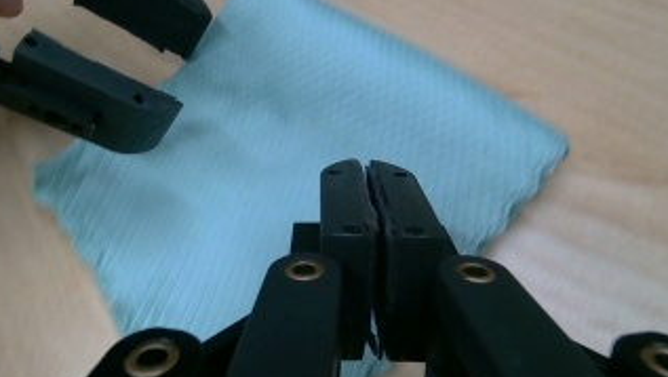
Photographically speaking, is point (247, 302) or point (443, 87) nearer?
point (247, 302)

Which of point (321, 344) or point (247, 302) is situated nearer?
point (321, 344)

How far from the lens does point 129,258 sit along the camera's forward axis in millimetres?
141

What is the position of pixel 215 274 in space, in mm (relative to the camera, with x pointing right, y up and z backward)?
(-35, -26, -135)

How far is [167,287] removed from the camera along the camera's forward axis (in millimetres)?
134

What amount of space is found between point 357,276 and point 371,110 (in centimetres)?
8.6

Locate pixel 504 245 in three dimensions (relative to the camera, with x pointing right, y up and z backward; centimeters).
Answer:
(4.7, -1.6, -12.8)

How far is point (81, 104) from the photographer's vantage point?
115mm

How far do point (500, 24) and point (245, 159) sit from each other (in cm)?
10.8

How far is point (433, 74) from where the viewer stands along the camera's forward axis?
0.510 feet

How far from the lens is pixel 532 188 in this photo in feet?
0.442

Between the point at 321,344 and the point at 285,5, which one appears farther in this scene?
the point at 285,5

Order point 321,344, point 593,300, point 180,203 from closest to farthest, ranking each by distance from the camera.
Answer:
point 321,344 < point 593,300 < point 180,203

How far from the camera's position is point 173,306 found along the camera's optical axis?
0.131m

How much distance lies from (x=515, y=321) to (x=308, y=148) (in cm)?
10.4

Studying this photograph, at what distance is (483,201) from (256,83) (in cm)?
8.8

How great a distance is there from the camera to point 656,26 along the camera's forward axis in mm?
162

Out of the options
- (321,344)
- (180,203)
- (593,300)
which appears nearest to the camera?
(321,344)

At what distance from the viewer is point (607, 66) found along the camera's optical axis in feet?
0.511

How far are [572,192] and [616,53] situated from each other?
61mm

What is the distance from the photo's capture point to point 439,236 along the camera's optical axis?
7.4cm

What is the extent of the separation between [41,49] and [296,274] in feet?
0.288

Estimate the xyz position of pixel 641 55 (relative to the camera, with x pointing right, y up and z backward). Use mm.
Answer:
(105, 45, -156)
